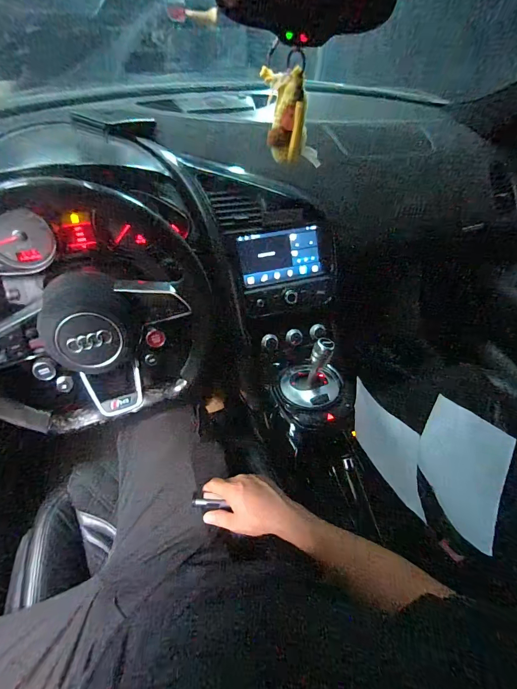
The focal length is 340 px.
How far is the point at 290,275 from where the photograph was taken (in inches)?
29.50

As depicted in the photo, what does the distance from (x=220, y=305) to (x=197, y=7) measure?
75.8 cm

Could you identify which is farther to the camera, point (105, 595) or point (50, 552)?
point (50, 552)

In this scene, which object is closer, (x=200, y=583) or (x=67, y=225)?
(x=200, y=583)

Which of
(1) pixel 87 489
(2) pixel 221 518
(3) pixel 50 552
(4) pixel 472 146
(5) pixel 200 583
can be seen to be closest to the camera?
(5) pixel 200 583

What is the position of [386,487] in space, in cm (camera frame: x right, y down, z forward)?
(21.4, 24.2, 55.7)

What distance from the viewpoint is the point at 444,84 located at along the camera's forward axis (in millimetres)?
791

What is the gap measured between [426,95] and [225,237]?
22.25 inches

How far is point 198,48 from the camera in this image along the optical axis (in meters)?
0.947

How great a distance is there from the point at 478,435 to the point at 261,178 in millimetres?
760

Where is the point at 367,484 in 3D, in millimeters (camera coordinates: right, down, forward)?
(189, 245, 577)

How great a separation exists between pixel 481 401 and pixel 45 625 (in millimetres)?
974

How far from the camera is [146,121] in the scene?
76.2 cm

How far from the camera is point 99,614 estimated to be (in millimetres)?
463

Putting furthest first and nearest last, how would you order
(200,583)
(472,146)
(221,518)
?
(472,146)
(221,518)
(200,583)

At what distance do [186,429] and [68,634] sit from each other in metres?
0.320

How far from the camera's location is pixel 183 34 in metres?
0.929

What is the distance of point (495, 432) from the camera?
784 mm

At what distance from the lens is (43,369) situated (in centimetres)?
50.8

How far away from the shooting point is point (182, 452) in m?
0.591

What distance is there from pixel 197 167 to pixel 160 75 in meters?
0.474

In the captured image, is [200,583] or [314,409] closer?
[200,583]

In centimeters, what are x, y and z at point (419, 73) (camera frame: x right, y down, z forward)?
(36.0, -60.0, 79.8)
